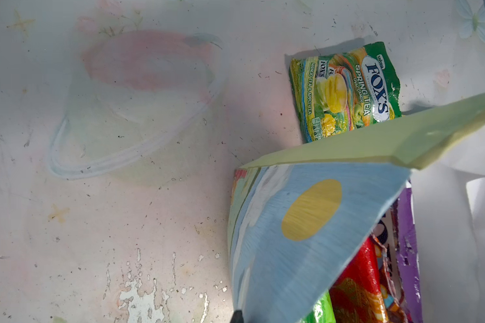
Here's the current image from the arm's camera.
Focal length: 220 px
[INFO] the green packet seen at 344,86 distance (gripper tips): 12.5 in.
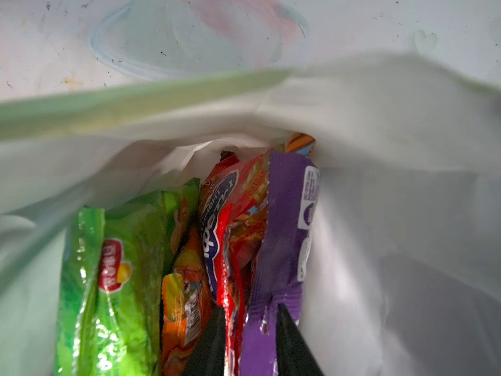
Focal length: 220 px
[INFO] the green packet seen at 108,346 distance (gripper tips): 2.3 in.
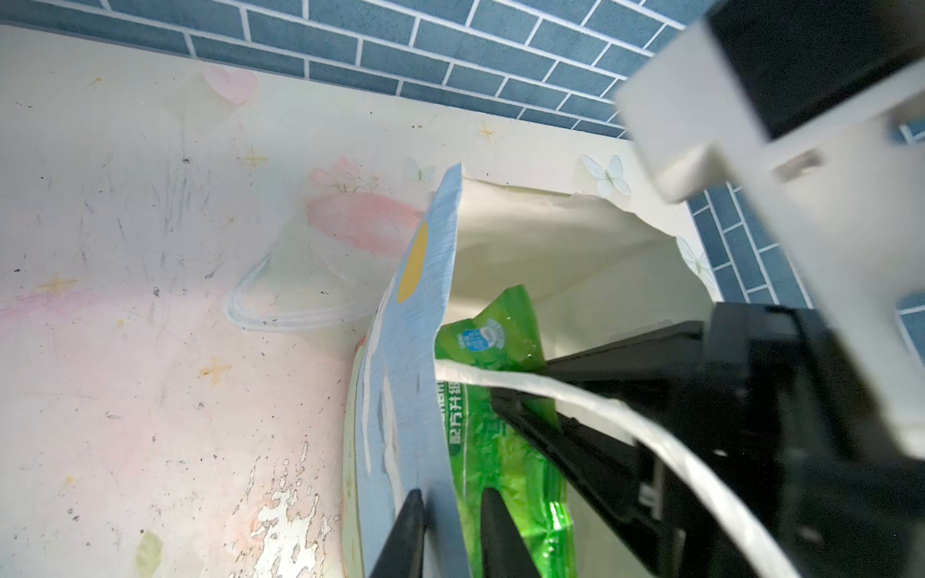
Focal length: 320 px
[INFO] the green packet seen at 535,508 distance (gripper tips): 1.7 in.
